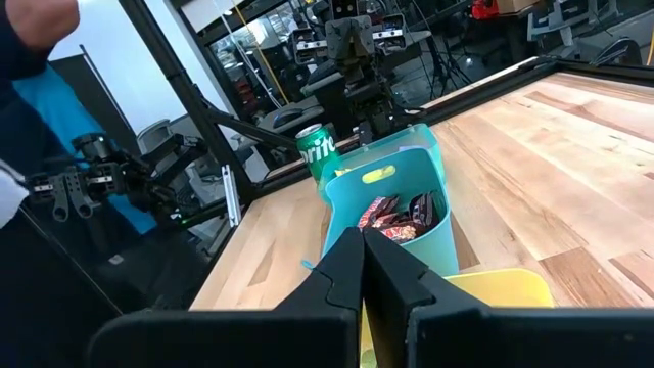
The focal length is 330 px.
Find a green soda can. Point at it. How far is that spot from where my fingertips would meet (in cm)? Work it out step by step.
Where the fingertips would meet: at (365, 241), depth ≈ 10.9 cm
Green soda can: at (317, 146), depth ≈ 60.0 cm
Ahead = object depth − fingertip depth = 60.0 − 10.9 = 49.1 cm
Right of the fingertips ≈ -4.0 cm
Down from the fingertips ≈ -8.7 cm
Distance = √(ahead² + right² + down²) = √(49.1² + (-4.0)² + (-8.7)²) = 50.0 cm
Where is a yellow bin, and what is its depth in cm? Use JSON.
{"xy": [512, 286], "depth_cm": 21.5}
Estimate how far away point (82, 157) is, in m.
0.72
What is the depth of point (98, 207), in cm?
68.7
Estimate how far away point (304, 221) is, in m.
0.58
